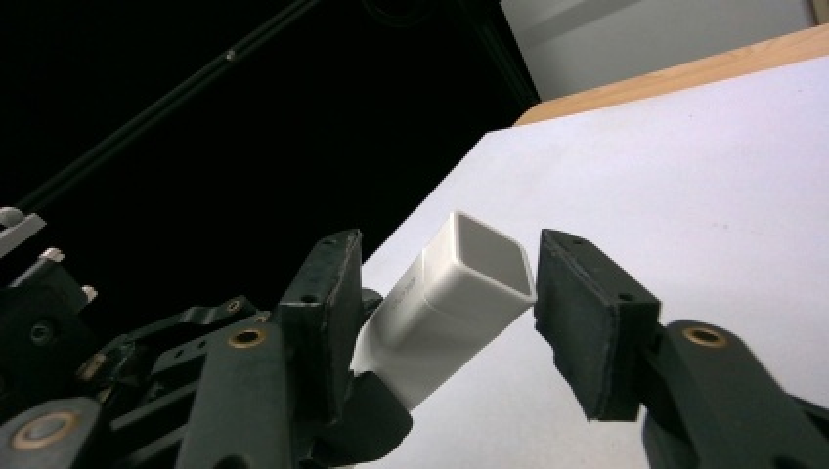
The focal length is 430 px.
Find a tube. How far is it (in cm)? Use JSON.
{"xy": [444, 301], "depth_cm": 9.1}
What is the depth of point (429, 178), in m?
1.540
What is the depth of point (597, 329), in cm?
7.3
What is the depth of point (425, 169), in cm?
152.7
